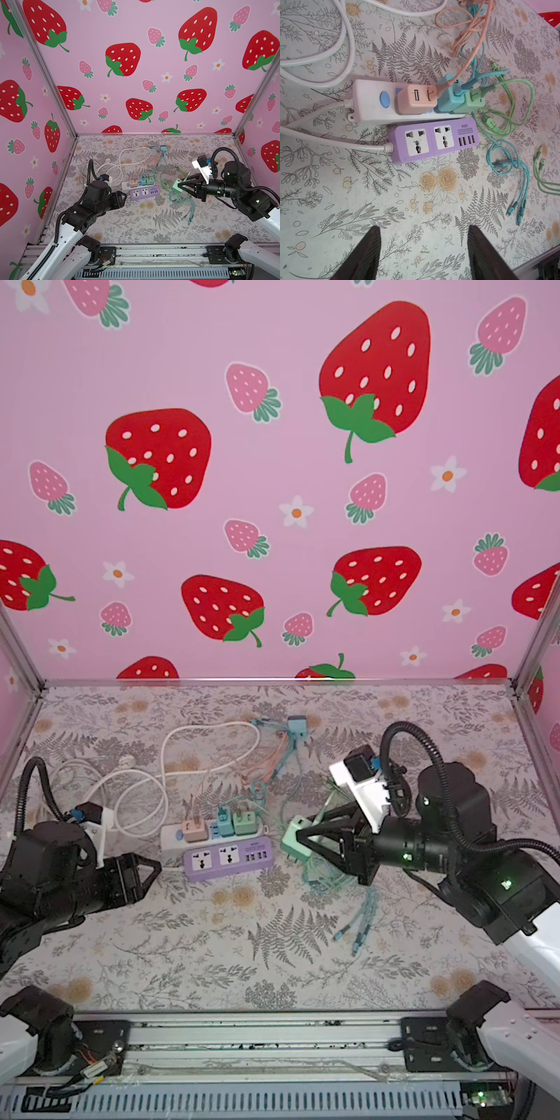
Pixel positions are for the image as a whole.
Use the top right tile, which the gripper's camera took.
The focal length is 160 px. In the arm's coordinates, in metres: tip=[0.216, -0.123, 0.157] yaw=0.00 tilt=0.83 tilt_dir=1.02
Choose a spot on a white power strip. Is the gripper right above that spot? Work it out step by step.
White power strip: at (370, 101)
Spot straight below the gripper: (368, 204)
Offset right in the image ≈ -0.013 m
Offset up in the image ≈ 0.121 m
Image right, in the arm's axes = (cos(yaw), sin(yaw)) = (cos(0.00), sin(0.00)) = (1.000, 0.000)
Image up, in the arm's axes = (-sin(yaw), cos(yaw)) = (0.000, 1.000)
Move = offset right × image right + offset up × image up = -0.013 × (1.000, 0.000) + 0.121 × (0.000, 1.000) = (-0.013, 0.121) m
Goal = tip + move = (0.216, -0.123) + (-0.013, 0.121) = (0.203, -0.002) m
Length of the move = √((-0.013)² + 0.121²) = 0.122 m
Lined up (within 0.02 m)? 0.122 ≥ 0.02, so no
